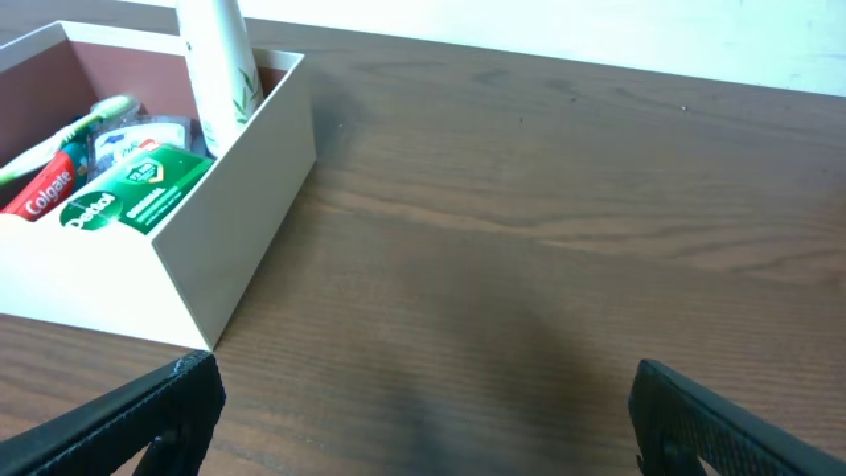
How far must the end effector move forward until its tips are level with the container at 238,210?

15.8 cm

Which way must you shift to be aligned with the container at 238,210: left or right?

left

